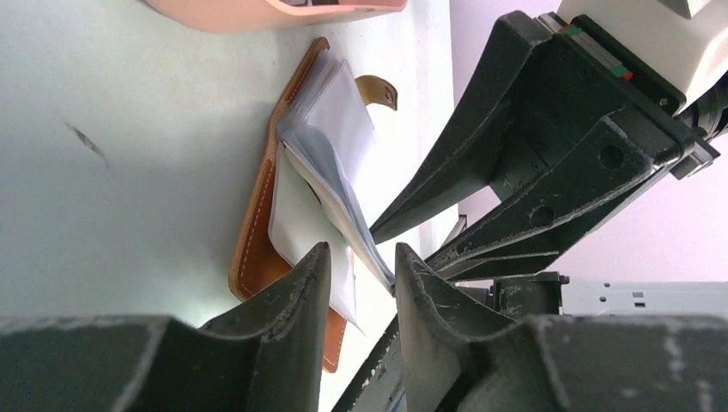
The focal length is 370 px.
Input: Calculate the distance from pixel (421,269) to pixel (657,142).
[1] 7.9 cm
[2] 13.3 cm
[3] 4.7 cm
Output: [1] 7.9 cm
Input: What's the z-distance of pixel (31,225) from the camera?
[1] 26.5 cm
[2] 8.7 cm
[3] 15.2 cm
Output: [2] 8.7 cm
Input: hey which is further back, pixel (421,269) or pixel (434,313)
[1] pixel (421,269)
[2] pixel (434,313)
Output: [1] pixel (421,269)
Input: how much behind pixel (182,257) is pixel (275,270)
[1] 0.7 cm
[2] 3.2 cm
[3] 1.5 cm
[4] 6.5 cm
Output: [2] 3.2 cm
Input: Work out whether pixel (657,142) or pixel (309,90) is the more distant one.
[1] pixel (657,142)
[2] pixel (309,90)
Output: [2] pixel (309,90)
